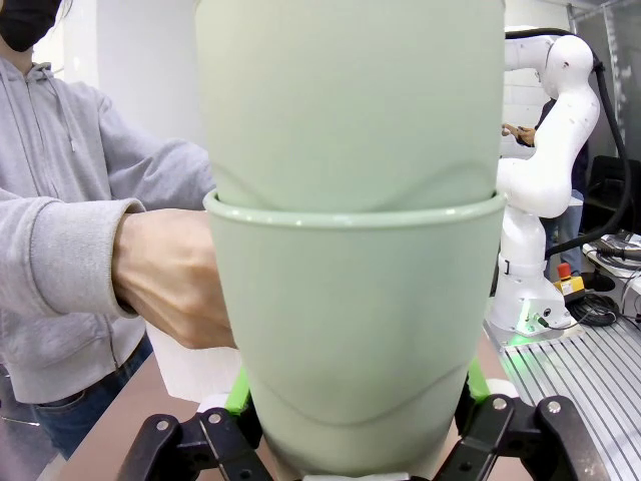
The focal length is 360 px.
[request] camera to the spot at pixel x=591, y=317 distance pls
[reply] 74.9cm.
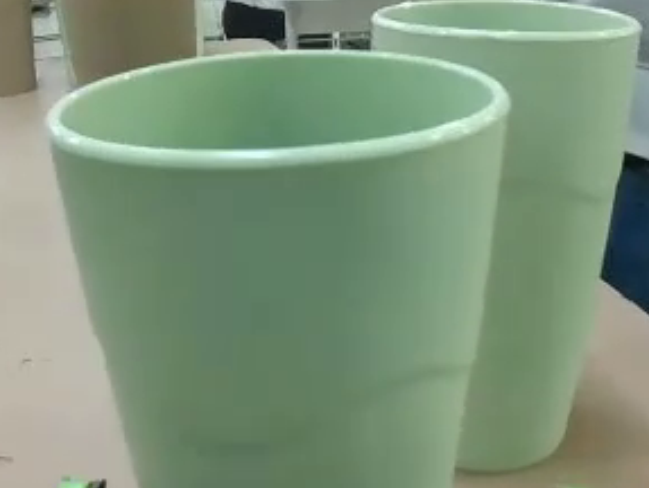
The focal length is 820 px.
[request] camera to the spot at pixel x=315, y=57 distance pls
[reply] 19.3cm.
